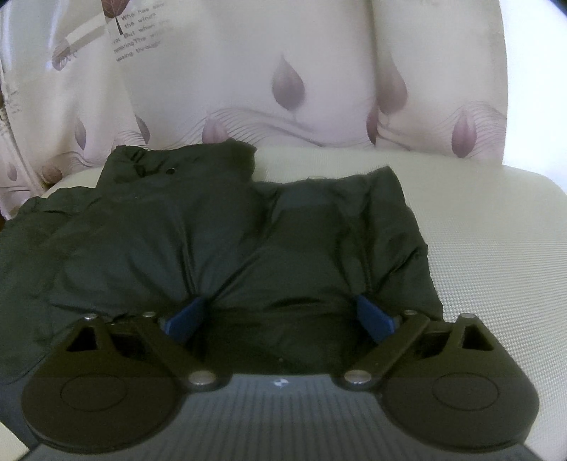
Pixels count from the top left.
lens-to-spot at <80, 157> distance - 52 cm.
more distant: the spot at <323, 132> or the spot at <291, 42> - The spot at <323, 132>.
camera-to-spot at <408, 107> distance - 33 cm.
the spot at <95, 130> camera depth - 47 cm.
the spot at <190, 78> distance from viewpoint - 36 cm.
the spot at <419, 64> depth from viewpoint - 27 cm.
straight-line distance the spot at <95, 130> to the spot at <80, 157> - 11 cm.
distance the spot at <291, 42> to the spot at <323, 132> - 16 cm.
